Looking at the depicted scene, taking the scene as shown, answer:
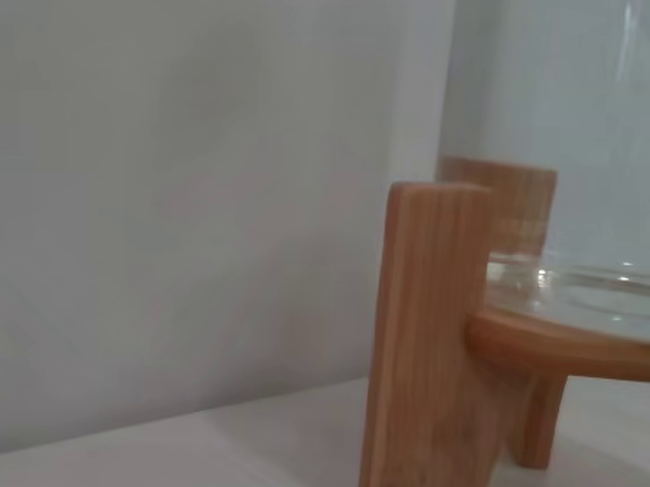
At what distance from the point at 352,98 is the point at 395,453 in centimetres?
25.2

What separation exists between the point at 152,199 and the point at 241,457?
5.09 inches

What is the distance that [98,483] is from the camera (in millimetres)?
365

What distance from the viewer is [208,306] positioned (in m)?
0.456

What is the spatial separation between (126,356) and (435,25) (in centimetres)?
26.2

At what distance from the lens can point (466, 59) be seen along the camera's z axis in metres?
0.309

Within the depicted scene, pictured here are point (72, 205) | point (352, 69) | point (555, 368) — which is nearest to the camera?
point (555, 368)

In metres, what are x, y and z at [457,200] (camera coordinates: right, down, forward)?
(0.041, -0.013, 0.278)

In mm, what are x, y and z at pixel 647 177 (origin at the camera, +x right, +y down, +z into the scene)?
(99, -20, 279)

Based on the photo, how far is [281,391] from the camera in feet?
1.652

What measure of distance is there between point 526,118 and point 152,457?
22.3 centimetres

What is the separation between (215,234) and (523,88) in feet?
0.666

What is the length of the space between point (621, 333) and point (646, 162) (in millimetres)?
53

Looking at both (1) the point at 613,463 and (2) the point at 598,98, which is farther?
(1) the point at 613,463

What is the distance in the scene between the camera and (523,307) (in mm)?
295

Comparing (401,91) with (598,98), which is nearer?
(598,98)

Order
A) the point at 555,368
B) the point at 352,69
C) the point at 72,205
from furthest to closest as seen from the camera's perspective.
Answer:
the point at 352,69, the point at 72,205, the point at 555,368

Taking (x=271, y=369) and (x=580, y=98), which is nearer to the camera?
(x=580, y=98)

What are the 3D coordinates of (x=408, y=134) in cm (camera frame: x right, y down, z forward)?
(5.0, -6.5, 52.6)

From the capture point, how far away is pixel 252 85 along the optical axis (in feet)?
1.455

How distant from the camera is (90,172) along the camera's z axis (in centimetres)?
39.5

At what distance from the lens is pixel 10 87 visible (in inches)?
14.26

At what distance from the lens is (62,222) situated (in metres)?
0.391
